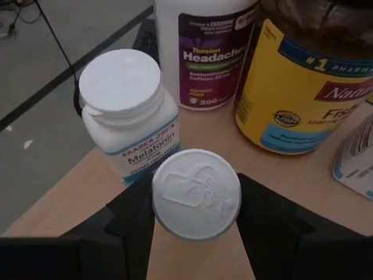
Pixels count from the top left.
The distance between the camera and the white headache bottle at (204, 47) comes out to 5.8 inches.
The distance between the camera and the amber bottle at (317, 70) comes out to 4.5 inches.
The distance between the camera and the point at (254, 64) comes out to 5.6 inches.
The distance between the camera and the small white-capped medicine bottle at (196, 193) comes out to 3.5 inches.
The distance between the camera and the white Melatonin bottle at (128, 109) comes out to 4.2 inches.
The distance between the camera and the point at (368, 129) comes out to 6.1 inches.
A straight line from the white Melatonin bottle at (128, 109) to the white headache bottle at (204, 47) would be 2.6 inches long.
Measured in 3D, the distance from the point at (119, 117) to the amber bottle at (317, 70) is 3.5 inches.
